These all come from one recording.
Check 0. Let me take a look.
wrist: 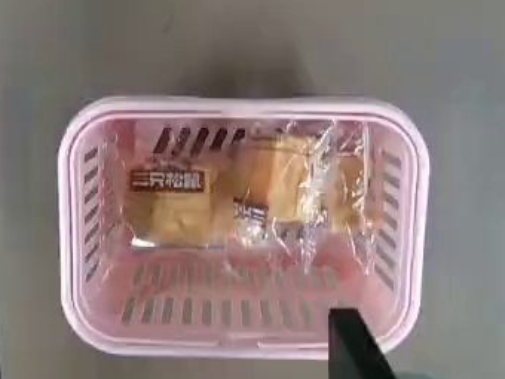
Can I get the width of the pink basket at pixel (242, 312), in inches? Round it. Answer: About 11 inches
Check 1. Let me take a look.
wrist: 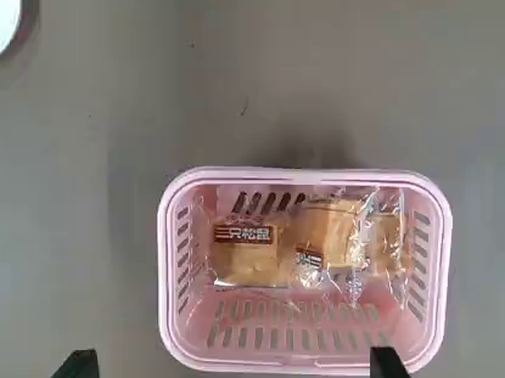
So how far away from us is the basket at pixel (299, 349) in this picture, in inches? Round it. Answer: About 19 inches
